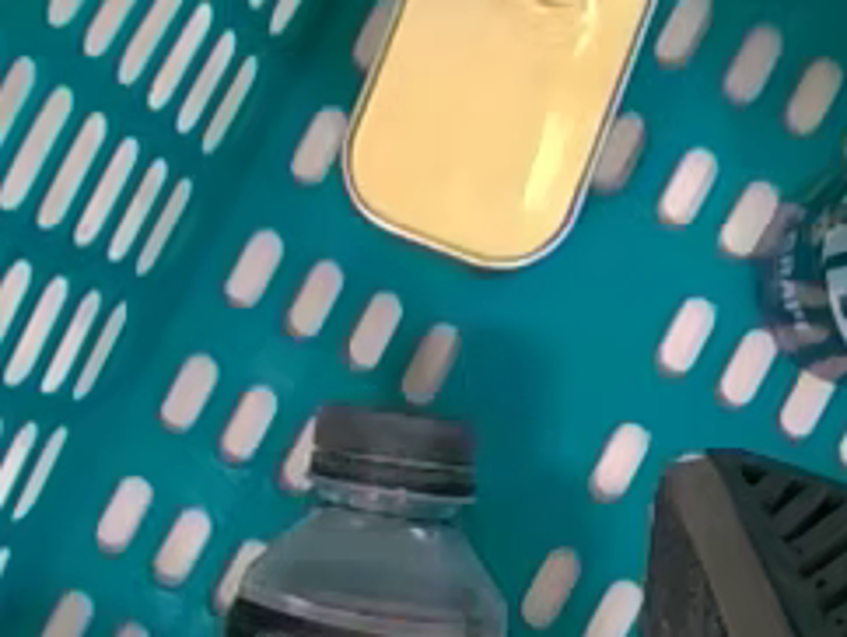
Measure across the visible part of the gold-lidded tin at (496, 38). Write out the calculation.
Real span ≈ 5.4 cm
Opposite edges: (400, 2), (620, 84)
Apparent span = √((620 - 400)² + (84 - 2)²) = 235 px
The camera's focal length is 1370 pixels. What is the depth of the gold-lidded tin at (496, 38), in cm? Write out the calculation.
Distance from the camera = focal length × real span / apparent span = 1370 × 5.4 / 235 = 31.5 cm
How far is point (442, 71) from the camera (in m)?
0.313
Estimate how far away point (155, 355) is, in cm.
36.7
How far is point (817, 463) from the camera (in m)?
0.358
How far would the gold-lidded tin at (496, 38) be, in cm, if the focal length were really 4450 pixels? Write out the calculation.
Distance from the camera = focal length × real span / apparent span = 4450 × 5.4 / 235 = 102.3 cm
